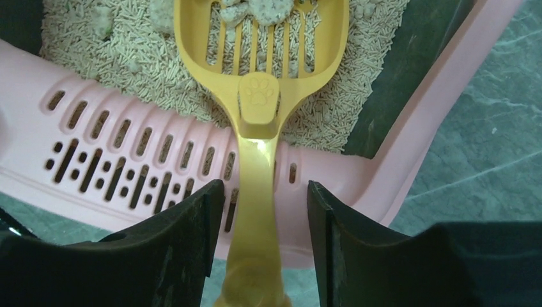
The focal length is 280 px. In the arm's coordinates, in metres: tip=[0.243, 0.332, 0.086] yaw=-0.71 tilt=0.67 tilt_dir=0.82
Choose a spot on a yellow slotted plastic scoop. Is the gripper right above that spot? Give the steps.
Yellow slotted plastic scoop: at (247, 94)
Spot straight below the gripper: (265, 187)
Error right in the picture ≈ -0.009 m
Error up in the picture ≈ 0.049 m
Picture right, in the arm's axes = (cos(yaw), sin(yaw)) = (cos(-0.71), sin(-0.71)) = (0.758, -0.652)
Picture up, in the arm's axes = (-sin(yaw), cos(yaw)) = (0.652, 0.758)
Move = error right · picture right + error up · picture up = -0.009 · (0.758, -0.652) + 0.049 · (0.652, 0.758) = (0.025, 0.043) m
New position = tip + move = (0.243, 0.332) + (0.025, 0.043) = (0.268, 0.375) m
Length of the move = √(0.025² + 0.043²) = 0.050 m
Lined up (within 0.02 m)? 0.050 ≥ 0.02, so no
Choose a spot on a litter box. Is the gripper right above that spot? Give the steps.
Litter box: at (78, 169)
Spot straight below the gripper: (265, 187)
Error right in the picture ≈ -0.101 m
Error up in the picture ≈ 0.010 m
Picture right, in the arm's axes = (cos(yaw), sin(yaw)) = (cos(-0.71), sin(-0.71)) = (0.758, -0.652)
Picture up, in the arm's axes = (-sin(yaw), cos(yaw)) = (0.652, 0.758)
Move = error right · picture right + error up · picture up = -0.101 · (0.758, -0.652) + 0.010 · (0.652, 0.758) = (-0.070, 0.073) m
New position = tip + move = (0.243, 0.332) + (-0.070, 0.073) = (0.173, 0.405) m
Length of the move = √((-0.070)² + 0.073²) = 0.101 m
Lined up (within 0.02 m)? 0.101 ≥ 0.02, so no
